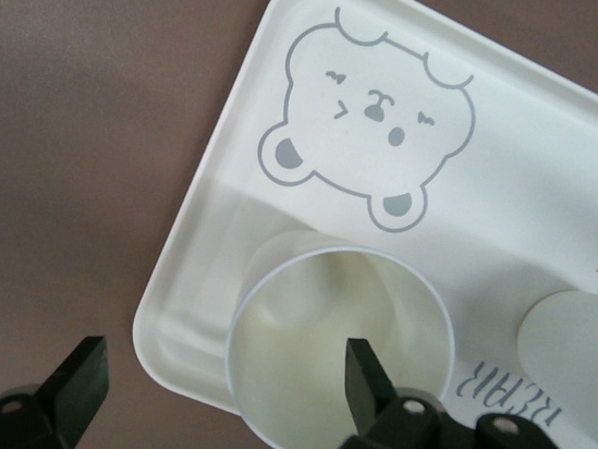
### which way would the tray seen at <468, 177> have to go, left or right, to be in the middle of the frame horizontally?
Left.

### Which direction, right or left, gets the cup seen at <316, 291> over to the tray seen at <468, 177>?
Right.

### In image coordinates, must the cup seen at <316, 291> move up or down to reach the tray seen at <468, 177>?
Up.

